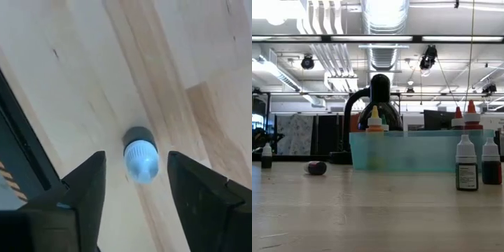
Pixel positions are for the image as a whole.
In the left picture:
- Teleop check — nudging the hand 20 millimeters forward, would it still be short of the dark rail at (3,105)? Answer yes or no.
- Yes
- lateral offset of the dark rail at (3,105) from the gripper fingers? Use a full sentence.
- In the left-right direction, the dark rail at (3,105) is displaced from the claw by 83 millimeters to the left.
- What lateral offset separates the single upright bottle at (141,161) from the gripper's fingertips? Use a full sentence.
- The lateral shift required before the jaws line up with the single upright bottle at (141,161) is 1 millimeter to the left.
